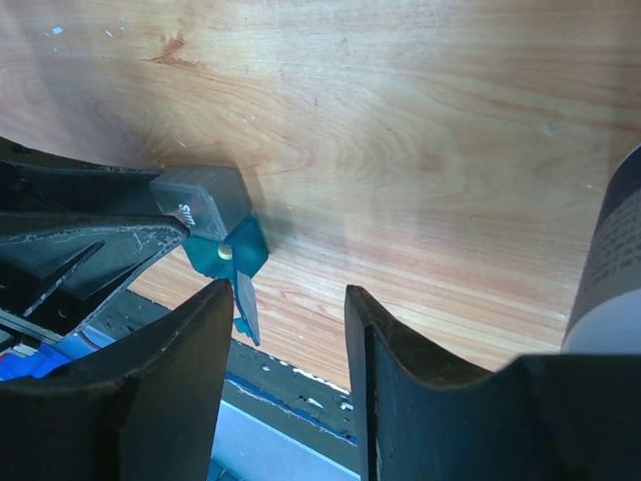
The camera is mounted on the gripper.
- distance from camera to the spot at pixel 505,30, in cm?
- 10.7 cm.
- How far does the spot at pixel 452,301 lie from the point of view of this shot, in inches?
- 6.9 in.
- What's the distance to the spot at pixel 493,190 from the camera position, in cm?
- 13.6 cm.
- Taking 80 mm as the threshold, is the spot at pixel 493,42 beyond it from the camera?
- Yes.
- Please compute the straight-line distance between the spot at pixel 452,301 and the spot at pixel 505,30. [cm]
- 10.2 cm.
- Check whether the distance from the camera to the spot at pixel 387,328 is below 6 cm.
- No.
